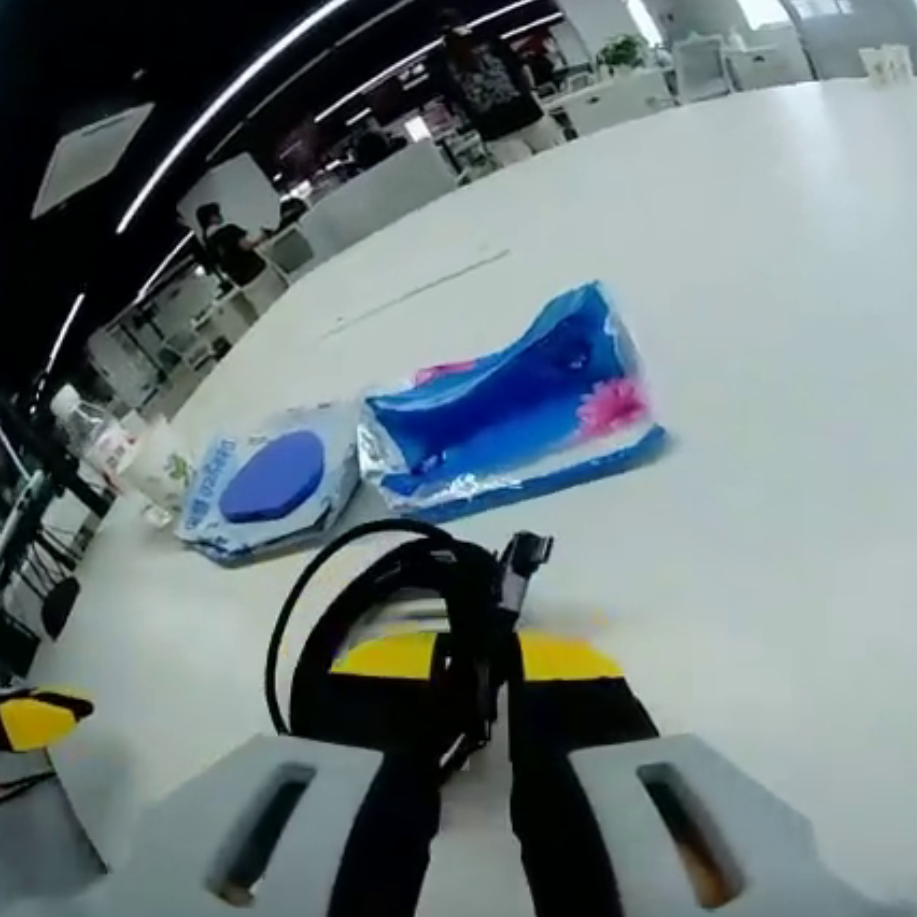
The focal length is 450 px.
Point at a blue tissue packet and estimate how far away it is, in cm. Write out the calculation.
Pixel: (517, 410)
Endpoints: (377, 490), (637, 360)
Size in pixels = sqrt((637 - 377)^2 + (490 - 360)^2) = 291 px
Real size ≈ 13.3 cm
Depth = focal length * real size / size in pixels = 450 * 13.3 / 291 = 20.6 cm
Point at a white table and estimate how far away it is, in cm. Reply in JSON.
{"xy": [840, 341], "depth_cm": 14.6}
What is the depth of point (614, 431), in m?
0.175
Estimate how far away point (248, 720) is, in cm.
15.9
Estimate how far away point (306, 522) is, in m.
0.226
